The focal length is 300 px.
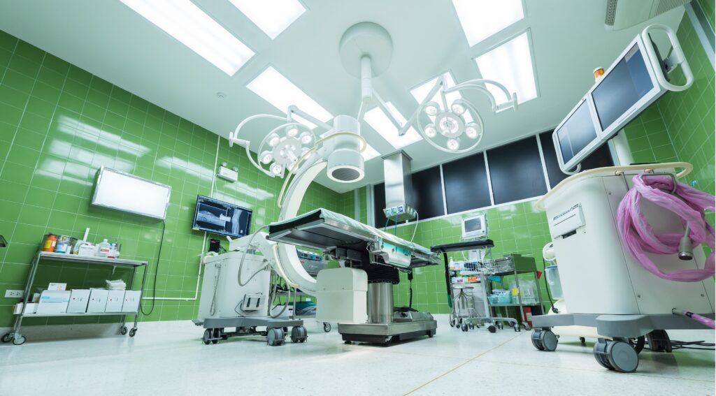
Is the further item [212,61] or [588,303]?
[212,61]

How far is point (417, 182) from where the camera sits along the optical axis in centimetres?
657

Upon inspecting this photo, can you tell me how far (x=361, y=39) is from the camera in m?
3.30

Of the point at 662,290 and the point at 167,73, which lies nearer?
the point at 662,290

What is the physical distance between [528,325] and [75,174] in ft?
18.9

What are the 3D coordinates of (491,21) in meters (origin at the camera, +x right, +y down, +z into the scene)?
(1.47, -1.95, 3.28)

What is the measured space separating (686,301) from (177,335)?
380cm

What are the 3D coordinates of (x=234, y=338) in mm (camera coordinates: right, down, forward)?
(-1129, 1285, 2711)

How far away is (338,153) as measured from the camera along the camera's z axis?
84.1 inches

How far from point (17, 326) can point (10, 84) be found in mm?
2600

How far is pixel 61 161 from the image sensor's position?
11.3 ft

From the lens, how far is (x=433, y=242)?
231 inches

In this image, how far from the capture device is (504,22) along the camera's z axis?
3.28 m

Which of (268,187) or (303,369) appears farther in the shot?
(268,187)

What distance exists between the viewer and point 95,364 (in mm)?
1400

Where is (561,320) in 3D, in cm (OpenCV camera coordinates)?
(98, 59, 142)

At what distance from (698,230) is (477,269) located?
3171mm

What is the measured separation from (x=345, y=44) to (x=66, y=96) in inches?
137

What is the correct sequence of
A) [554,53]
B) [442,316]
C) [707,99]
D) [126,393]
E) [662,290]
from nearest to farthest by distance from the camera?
[126,393]
[662,290]
[707,99]
[554,53]
[442,316]

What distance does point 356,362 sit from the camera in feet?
4.58

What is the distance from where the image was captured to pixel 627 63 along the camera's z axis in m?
1.58

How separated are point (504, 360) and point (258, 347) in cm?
154

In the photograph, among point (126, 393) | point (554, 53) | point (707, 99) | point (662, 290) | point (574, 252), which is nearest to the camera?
point (126, 393)
